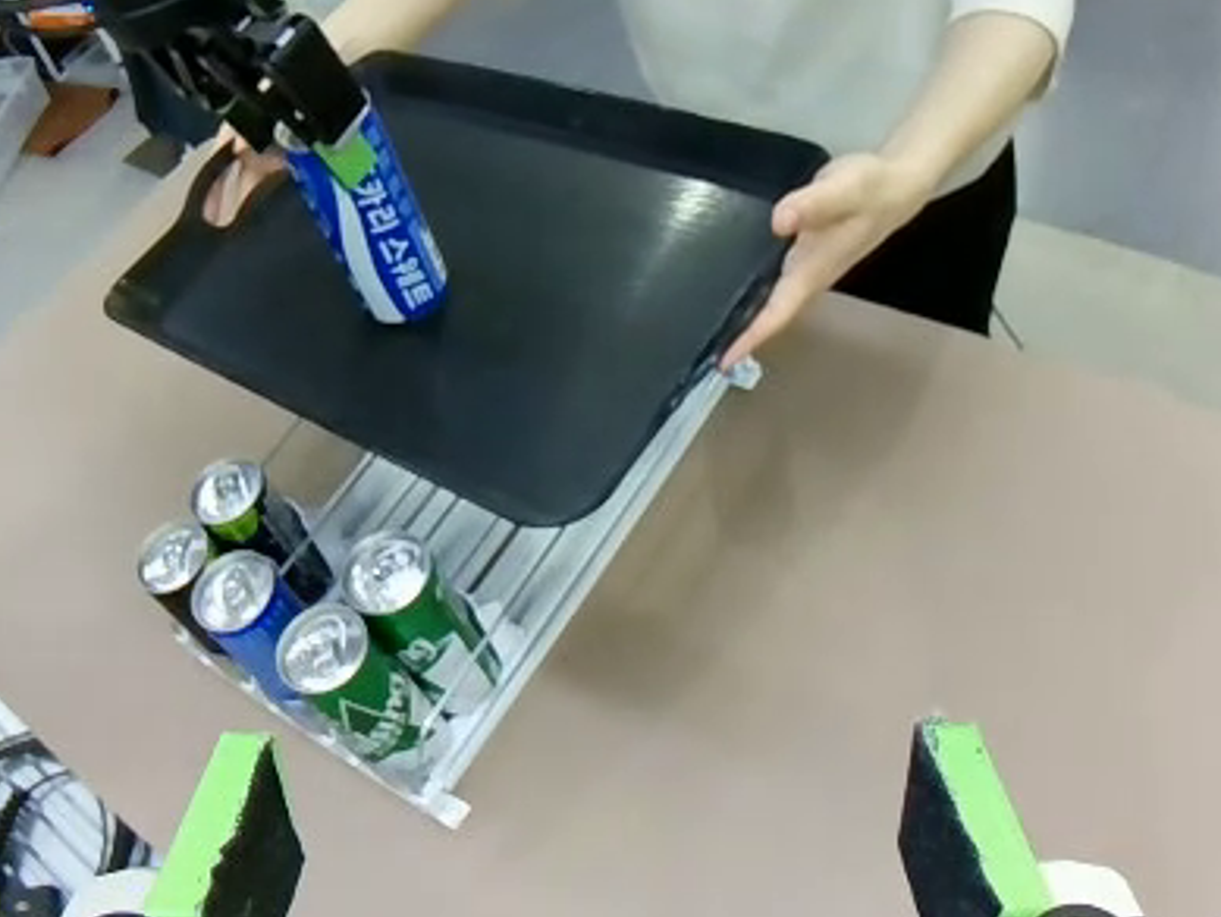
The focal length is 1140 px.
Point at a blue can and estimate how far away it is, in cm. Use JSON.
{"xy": [353, 183], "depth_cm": 53.6}
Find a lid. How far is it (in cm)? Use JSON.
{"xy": [233, 591], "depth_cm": 59.7}
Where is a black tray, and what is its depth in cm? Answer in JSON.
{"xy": [610, 252], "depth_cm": 63.4}
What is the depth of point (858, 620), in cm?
66.7
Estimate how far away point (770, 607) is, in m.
0.685
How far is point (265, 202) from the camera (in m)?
0.748
